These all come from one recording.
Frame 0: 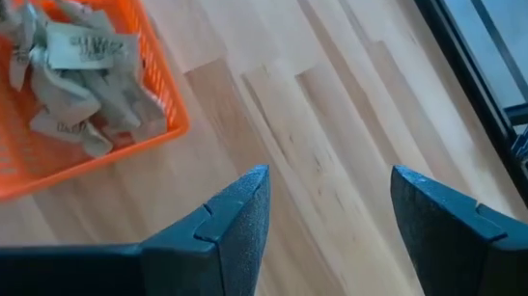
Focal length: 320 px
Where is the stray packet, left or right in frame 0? left
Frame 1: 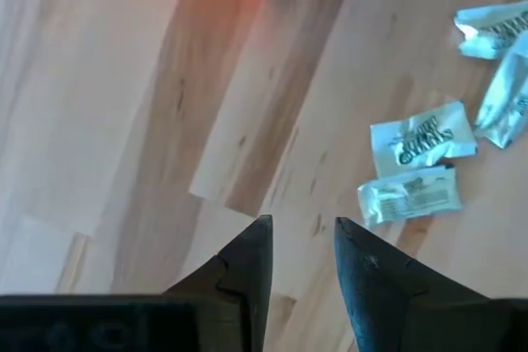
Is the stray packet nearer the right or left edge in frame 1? right
